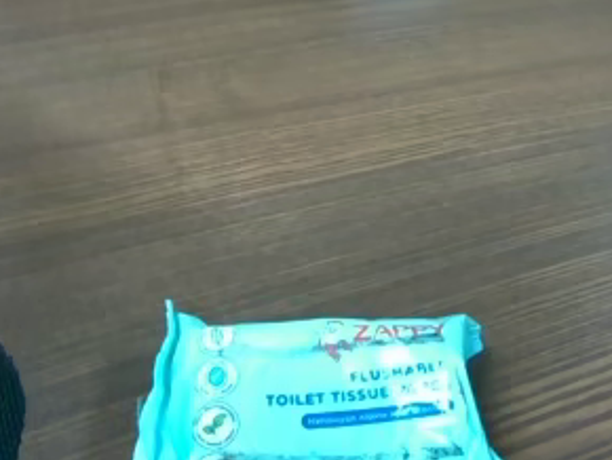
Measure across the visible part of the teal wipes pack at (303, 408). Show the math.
Real size ≈ 10.8 cm
Edges: (142, 408), (475, 408)
Size in pixels = 475 - 142 = 333 px
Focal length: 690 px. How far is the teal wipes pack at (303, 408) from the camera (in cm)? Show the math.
Depth = focal length * real size / size in pixels = 690 * 10.8 / 333 = 22.4 cm
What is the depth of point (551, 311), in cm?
29.7
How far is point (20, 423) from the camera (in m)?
0.092
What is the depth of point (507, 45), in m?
0.446
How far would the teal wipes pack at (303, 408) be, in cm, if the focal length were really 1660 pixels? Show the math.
Depth = focal length * real size / size in pixels = 1660 * 10.8 / 333 = 53.8 cm
